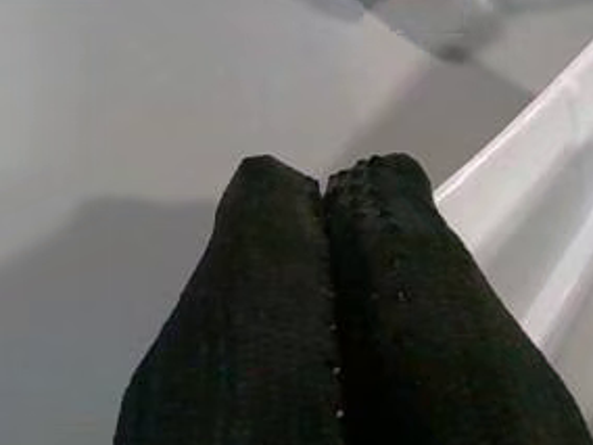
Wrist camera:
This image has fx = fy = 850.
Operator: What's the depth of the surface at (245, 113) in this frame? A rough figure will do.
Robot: approx. 15 cm
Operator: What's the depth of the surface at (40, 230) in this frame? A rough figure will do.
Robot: approx. 11 cm
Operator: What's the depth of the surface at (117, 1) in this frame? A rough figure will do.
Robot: approx. 14 cm
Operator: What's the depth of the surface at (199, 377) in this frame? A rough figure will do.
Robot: approx. 6 cm
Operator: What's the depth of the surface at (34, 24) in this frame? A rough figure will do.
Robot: approx. 13 cm
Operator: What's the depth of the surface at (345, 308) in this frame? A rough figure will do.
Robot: approx. 7 cm
